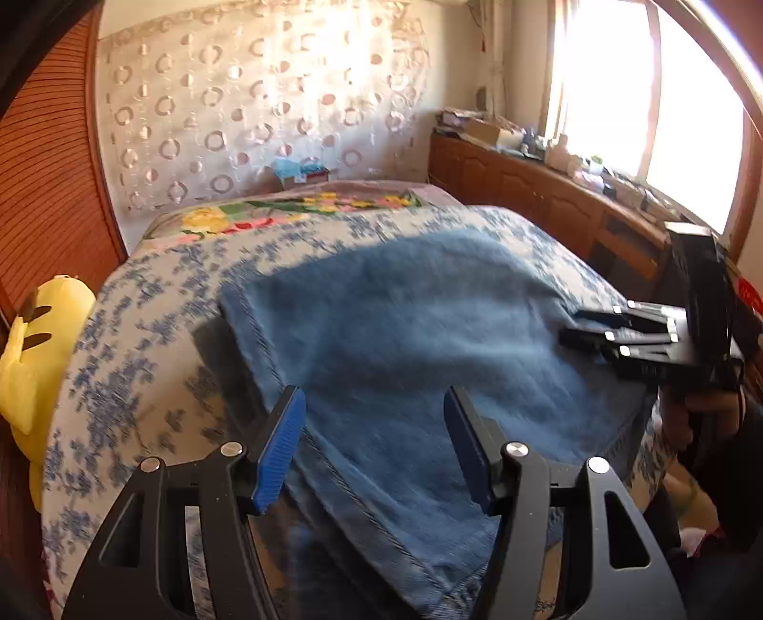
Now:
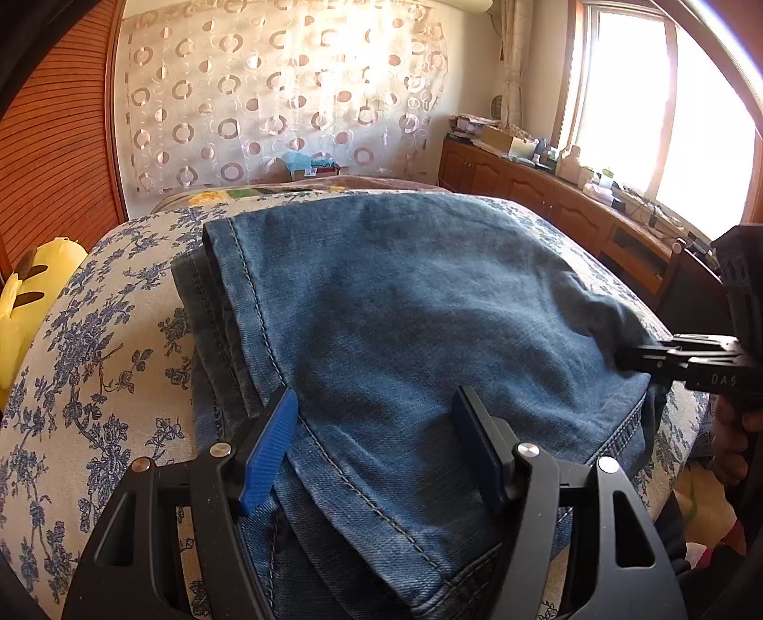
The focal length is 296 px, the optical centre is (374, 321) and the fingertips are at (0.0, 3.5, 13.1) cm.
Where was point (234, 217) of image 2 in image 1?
[241, 278]
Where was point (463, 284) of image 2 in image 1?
[458, 330]
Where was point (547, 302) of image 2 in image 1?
[537, 334]
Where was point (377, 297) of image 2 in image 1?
[382, 349]
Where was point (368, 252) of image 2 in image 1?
[371, 304]
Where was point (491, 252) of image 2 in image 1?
[484, 290]
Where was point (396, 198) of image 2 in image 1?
[394, 246]
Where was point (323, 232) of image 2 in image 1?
[327, 291]
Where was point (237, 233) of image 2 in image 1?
[248, 303]
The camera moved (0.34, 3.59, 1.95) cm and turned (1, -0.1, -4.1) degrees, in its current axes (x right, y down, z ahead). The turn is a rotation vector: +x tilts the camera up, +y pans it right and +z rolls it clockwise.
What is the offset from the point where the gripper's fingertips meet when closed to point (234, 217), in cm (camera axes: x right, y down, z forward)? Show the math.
In image 1: (241, 278)
Lens distortion: too large to triangulate
Estimated depth ≈ 14.3 cm
Right of the camera ≈ -7.7 cm
Down from the camera ≈ -5.8 cm
From the fingertips = (right, down, depth) − fingertips = (-7.7, -5.8, 14.3) − (0.0, 3.5, 13.1) = (-7.7, -9.3, 1.2) cm
Would the fingertips close on that exact spot? no
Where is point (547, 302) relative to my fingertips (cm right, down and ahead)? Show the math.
In image 1: (537, 334)
Lens distortion: too large to triangulate
Estimated depth ≈ 17.0 cm
Right of the camera ≈ 11.4 cm
Down from the camera ≈ -1.3 cm
From the fingertips = (right, down, depth) − fingertips = (11.4, -1.3, 17.0) − (0.0, 3.5, 13.1) = (11.4, -4.8, 3.9) cm
Would the fingertips close on that exact spot? no
